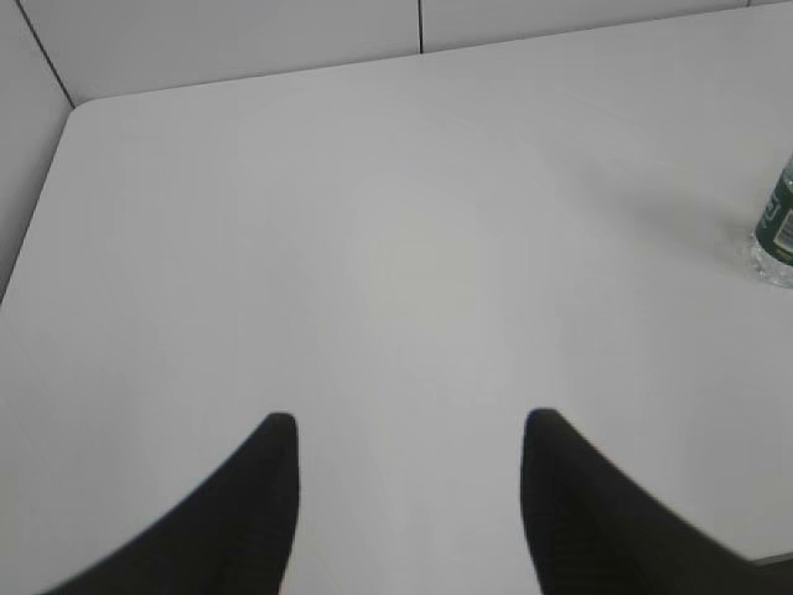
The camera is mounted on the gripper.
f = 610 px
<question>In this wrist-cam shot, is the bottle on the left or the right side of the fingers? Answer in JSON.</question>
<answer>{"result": "right"}</answer>
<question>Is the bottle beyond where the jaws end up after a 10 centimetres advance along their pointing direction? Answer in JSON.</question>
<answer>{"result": true}</answer>
